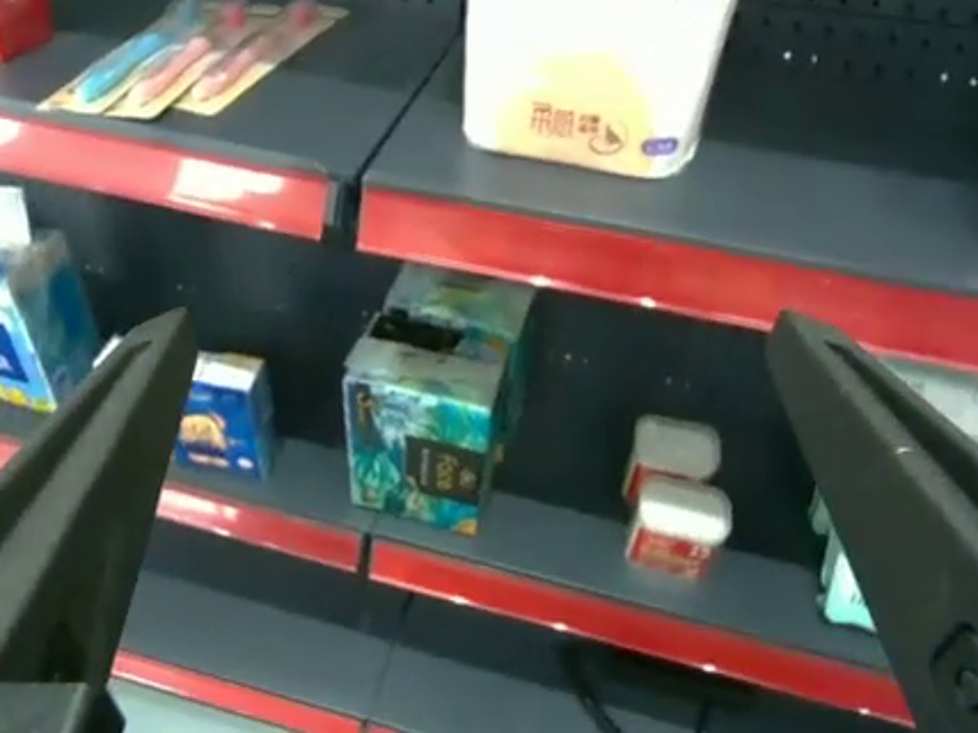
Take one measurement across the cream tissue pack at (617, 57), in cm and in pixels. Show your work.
Real size ≈ 15.4 cm
Edge pixels: (465, 53), (717, 60)
Size in the image = √((717 − 465)² + (60 − 53)²) = 252 px
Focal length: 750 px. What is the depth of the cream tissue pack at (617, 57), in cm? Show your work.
Depth = focal length × real size / size in the image = 750 × 15.4 / 252 = 45.8 cm
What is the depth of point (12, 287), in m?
0.697
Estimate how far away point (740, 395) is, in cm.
80.5
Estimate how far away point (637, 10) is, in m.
0.432
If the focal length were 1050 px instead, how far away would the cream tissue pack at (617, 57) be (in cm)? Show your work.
Depth = focal length × real size / size in the image = 1050 × 15.4 / 252 = 64.2 cm
